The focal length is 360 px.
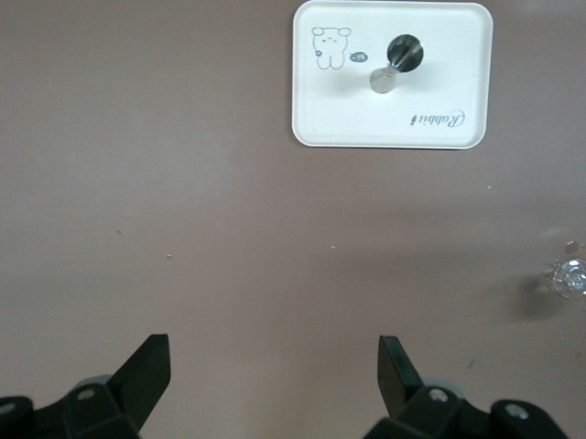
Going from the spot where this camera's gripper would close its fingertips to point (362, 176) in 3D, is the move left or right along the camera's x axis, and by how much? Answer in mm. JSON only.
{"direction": "right", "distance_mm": 118}

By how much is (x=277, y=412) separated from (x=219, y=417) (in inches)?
4.11

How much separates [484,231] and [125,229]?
1.958 ft

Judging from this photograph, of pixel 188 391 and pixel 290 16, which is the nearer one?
pixel 290 16

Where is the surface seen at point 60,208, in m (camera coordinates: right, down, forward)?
(-0.387, -0.025, 0.579)

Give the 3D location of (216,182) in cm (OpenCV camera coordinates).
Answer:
(-12.9, -6.7, 57.6)

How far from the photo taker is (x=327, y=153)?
1.877 feet

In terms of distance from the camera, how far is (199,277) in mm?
594

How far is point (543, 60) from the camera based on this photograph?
55.8cm

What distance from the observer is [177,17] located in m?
0.546

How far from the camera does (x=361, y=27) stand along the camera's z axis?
0.549 meters

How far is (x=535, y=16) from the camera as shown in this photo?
0.550 m

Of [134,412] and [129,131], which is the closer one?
[134,412]

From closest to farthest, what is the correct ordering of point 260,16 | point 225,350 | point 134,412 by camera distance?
1. point 134,412
2. point 260,16
3. point 225,350

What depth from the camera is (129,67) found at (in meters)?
0.554

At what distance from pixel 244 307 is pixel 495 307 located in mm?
432

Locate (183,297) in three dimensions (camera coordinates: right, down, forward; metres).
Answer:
(-0.190, 0.126, 0.598)

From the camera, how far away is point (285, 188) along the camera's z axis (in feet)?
1.898

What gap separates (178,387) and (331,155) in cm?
47.9

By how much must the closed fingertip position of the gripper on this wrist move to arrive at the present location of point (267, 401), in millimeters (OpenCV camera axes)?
(-39, 252, 457)

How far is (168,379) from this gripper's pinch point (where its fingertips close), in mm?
47

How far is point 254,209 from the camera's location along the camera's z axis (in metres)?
0.582

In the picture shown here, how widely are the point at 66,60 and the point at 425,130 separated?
57.8 cm

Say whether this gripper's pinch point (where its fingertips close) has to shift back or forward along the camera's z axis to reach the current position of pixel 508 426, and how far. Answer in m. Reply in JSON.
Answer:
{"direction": "back", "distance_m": 0.074}

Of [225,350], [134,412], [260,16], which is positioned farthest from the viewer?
[225,350]

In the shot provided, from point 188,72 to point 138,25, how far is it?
0.103 m

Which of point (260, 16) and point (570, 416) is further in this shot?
point (570, 416)
